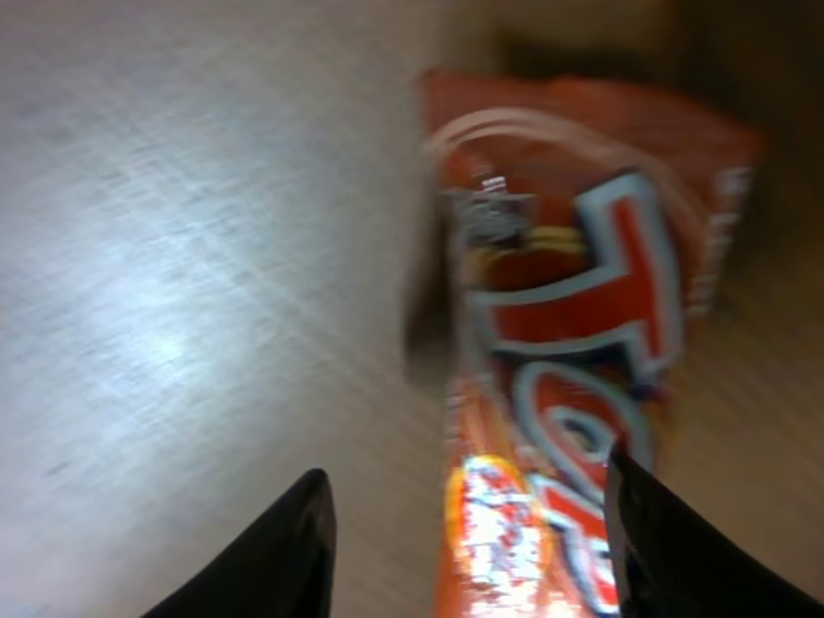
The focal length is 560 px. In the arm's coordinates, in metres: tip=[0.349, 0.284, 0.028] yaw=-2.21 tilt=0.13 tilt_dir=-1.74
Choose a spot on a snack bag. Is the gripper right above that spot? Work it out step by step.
Snack bag: pixel (594, 169)
Spot straight below the gripper: (436, 397)
Offset right in the image ~ 0.023 m
Offset up in the image ~ 0.055 m
Image right, in the arm's axes = (cos(yaw), sin(yaw)) = (cos(-2.21), sin(-2.21)) = (-0.597, -0.803)
Image up, in the arm's axes = (-sin(yaw), cos(yaw)) = (0.803, -0.597)
Move = offset right * image right + offset up * image up = 0.023 * (-0.597, -0.803) + 0.055 * (0.803, -0.597) = (0.030, -0.051) m
New position = tip + move = (0.349, 0.284) + (0.030, -0.051) = (0.379, 0.233) m
Length of the move = sqrt(0.030**2 + (-0.051)**2) = 0.059 m
Lined up (within 0.02 m)? 0.059 >= 0.02, so no
